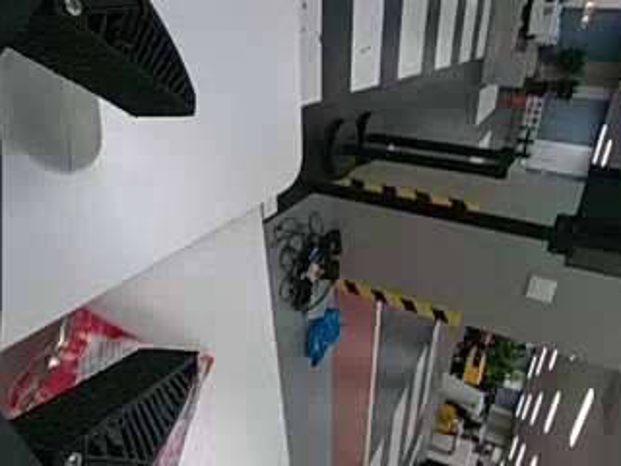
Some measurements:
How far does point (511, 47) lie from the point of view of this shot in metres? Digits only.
6.48
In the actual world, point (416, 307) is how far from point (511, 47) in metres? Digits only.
5.94
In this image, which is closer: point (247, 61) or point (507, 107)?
point (247, 61)
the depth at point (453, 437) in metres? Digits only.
9.21
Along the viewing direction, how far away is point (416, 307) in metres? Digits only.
2.42
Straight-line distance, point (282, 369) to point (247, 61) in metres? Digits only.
2.15
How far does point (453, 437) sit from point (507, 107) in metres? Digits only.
7.63
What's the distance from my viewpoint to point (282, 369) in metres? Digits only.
2.35
